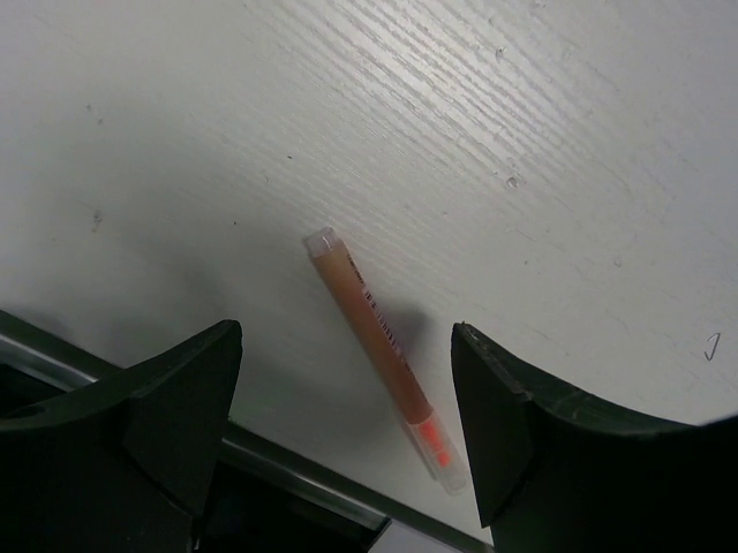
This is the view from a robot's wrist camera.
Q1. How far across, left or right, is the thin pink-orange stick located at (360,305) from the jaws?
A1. Right 0.005 m.

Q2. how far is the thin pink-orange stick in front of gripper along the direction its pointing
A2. 0.011 m.

